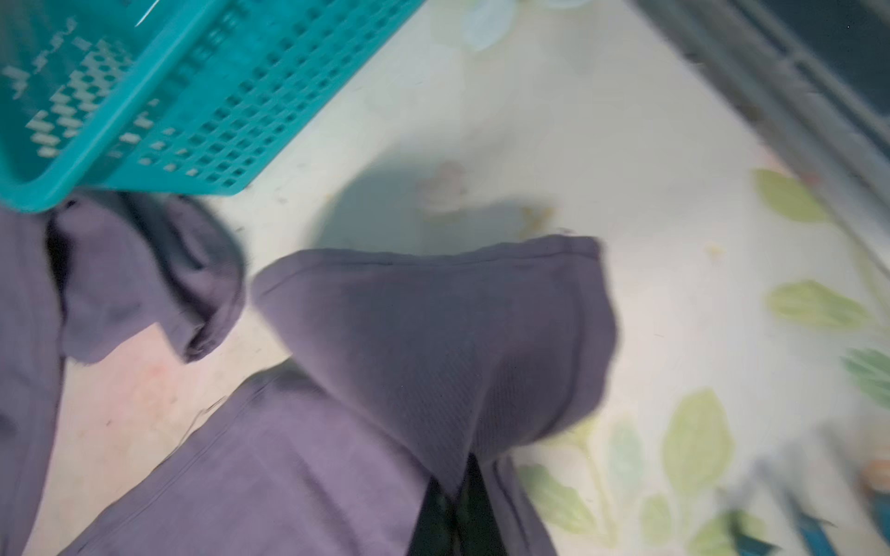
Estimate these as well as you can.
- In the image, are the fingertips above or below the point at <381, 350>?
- Below.
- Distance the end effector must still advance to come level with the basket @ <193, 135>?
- 15.5 centimeters.
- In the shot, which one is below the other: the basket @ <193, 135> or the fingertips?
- The fingertips.
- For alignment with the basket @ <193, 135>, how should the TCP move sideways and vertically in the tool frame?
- Left 15.9 centimeters, up 7.9 centimeters.
